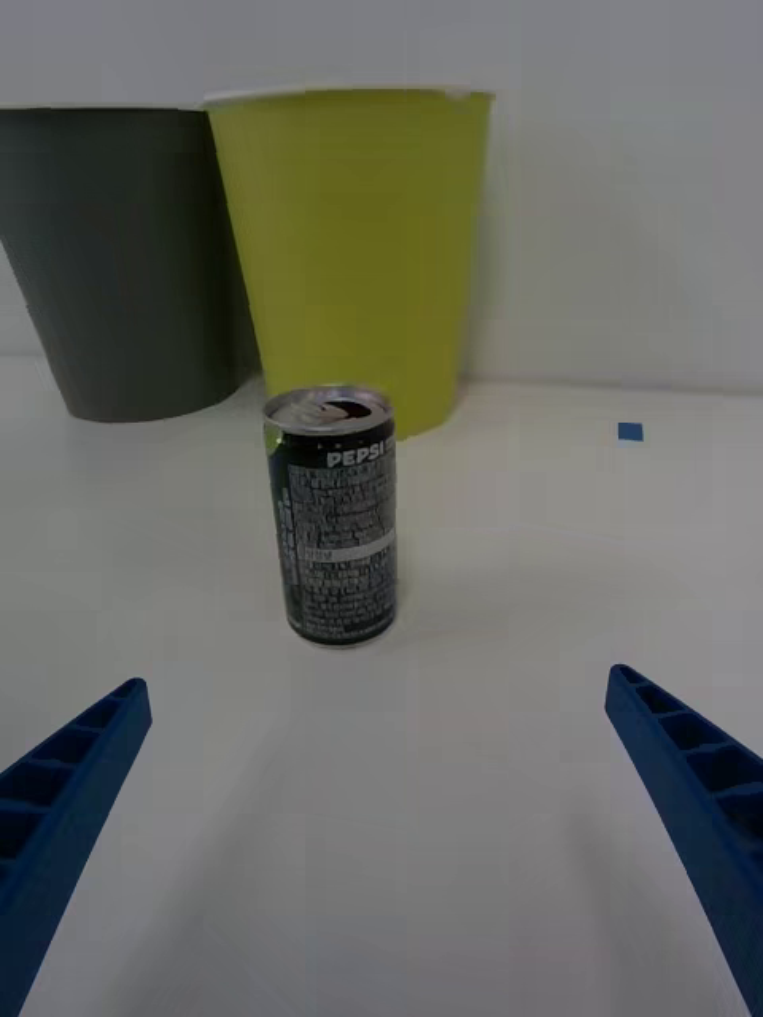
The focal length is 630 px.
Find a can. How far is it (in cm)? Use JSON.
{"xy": [333, 467], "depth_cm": 22.8}
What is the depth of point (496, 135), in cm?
50.6
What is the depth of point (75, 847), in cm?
10.0
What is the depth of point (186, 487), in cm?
42.0
